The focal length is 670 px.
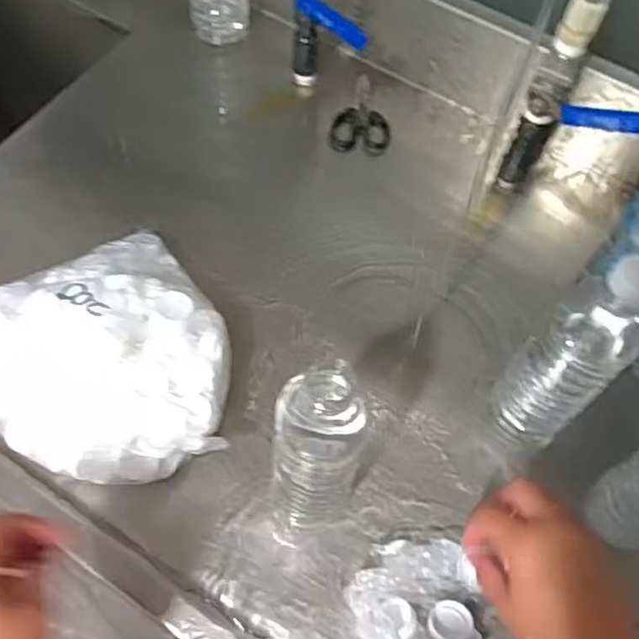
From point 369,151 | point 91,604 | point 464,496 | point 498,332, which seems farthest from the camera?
point 369,151

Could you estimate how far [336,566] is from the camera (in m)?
0.505

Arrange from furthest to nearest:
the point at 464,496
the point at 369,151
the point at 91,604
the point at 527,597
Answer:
the point at 369,151
the point at 464,496
the point at 91,604
the point at 527,597

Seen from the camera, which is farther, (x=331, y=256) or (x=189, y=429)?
(x=331, y=256)

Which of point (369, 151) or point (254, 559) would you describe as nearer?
point (254, 559)

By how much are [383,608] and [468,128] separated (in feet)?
1.673

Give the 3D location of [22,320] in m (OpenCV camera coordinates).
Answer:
(-0.226, 0.002, 0.504)

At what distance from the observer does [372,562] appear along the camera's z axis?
1.666ft

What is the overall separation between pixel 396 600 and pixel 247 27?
639mm

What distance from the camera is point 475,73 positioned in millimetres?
728

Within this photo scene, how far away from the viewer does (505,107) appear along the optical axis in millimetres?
724

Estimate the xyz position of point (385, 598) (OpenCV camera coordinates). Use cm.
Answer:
(4.9, 20.8, 48.3)

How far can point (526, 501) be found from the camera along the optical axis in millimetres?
424

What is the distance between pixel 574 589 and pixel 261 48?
66.5 centimetres

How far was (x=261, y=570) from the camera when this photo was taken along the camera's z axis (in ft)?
1.646

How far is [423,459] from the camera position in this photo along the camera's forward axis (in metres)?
0.552

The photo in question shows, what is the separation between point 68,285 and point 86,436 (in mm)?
123

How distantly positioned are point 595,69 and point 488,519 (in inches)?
18.17

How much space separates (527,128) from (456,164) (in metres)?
0.100

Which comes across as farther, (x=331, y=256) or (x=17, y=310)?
(x=331, y=256)

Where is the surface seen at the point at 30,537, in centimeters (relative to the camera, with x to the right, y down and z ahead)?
(-16.3, 12.3, 36.3)

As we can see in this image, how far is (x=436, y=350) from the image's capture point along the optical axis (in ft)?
1.978

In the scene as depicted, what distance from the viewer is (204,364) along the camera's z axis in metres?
0.523
